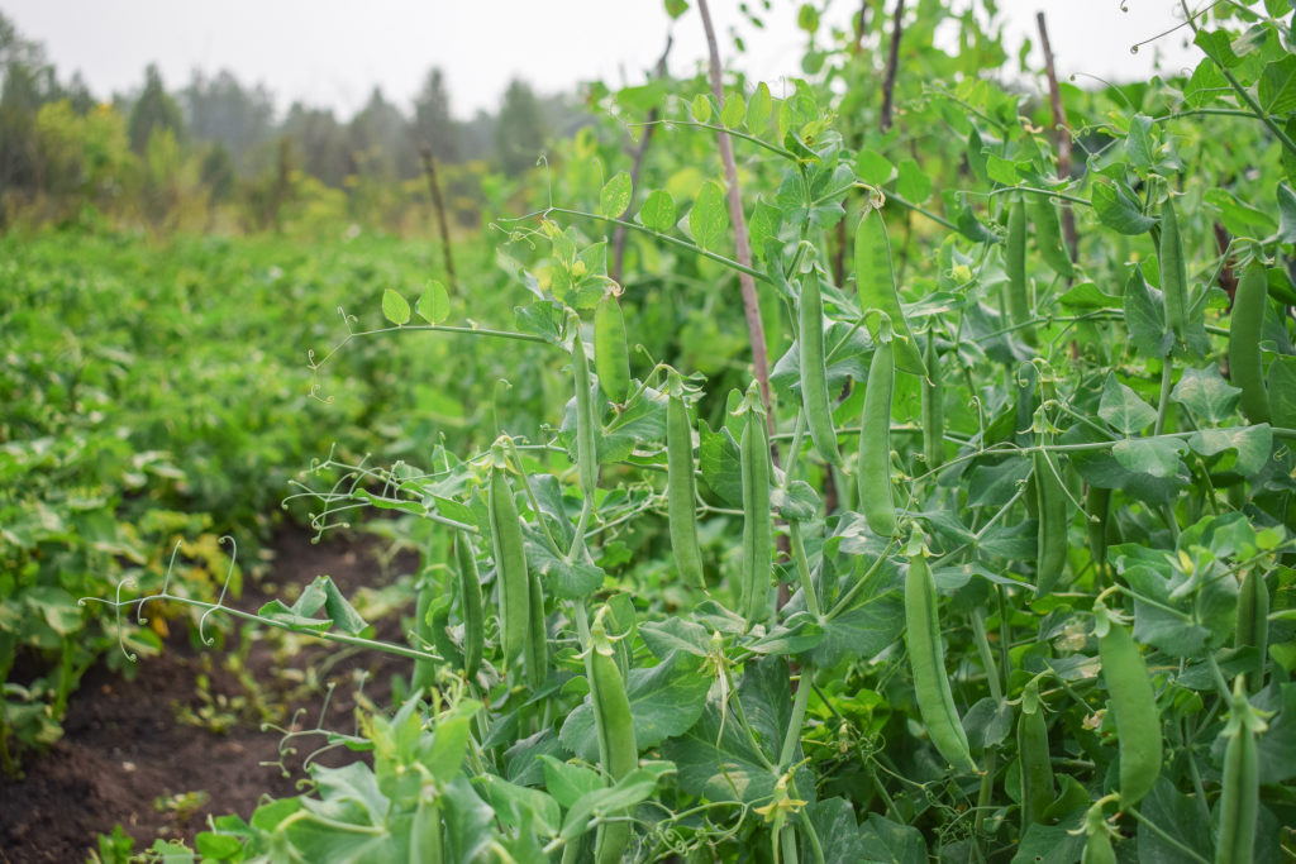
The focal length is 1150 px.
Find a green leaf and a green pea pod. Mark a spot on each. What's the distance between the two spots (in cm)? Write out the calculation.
Green leaf: at (1146, 316), depth ≈ 48.0 cm
Green pea pod: at (757, 511), depth ≈ 44.3 cm
Difference across the image ≈ 18.4 cm
Depth difference = 48.0 - 44.3 = 3.7 cm
Total distance = √(difference across the image² + depth difference²) = √(18.4² + 3.7²) = 18.8 cm
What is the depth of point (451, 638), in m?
0.53
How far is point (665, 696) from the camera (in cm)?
44.4
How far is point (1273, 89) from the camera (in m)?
0.47
